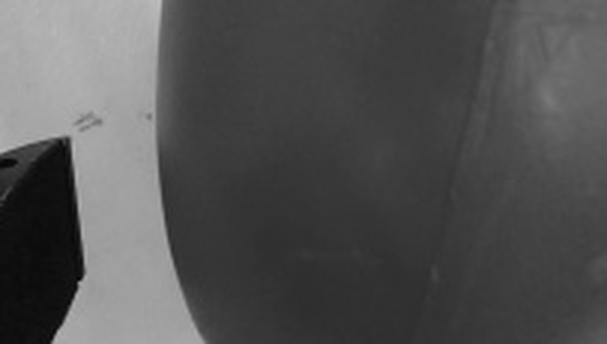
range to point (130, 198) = 0.21 m.
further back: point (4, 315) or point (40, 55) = Point (40, 55).
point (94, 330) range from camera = 0.20 m.
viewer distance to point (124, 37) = 0.22 m.
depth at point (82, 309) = 0.20 m.
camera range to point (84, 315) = 0.20 m.
